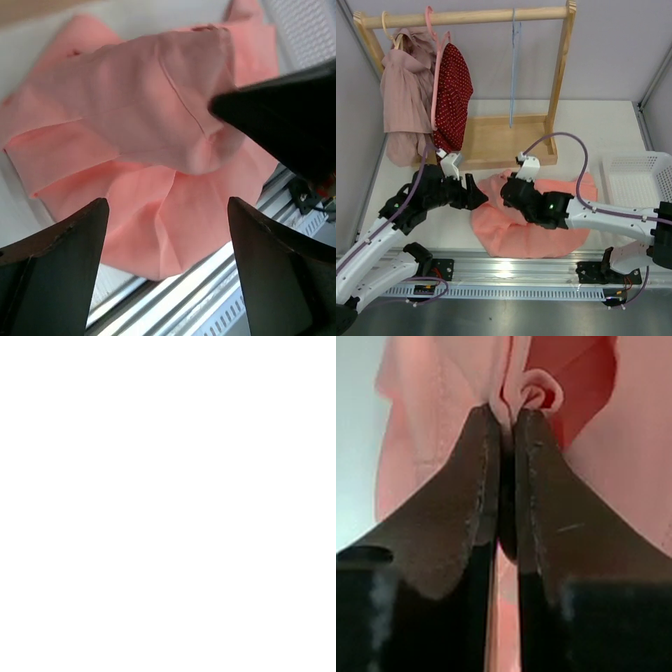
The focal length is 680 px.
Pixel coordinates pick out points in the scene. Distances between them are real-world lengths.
How far would I have to move to get from point <507, 364> to point <371, 460> in a straight line? Reply in plain English.
23.4 centimeters or so.
What's the distance from my viewpoint to point <340, 381>? Reply in plain English.
The depth is 37.4 centimeters.
Given point <345, 385> and point <664, 536>, return the one closer to the camera. Reply in plain English.
Point <664, 536> sits closer.
Is point <507, 364> nearer the camera than point <371, 460> is?
yes
How far back from the lens is point <648, 496>? Reply in plain English.
Maybe 30.1 centimeters.
What's the distance from my viewpoint to point <369, 509>? Reply in plain English.
37.3 centimeters or so.
Tell me the distance between point <369, 509> and point <340, 381>. Reply in plain English.
It's about 7.3 centimeters.
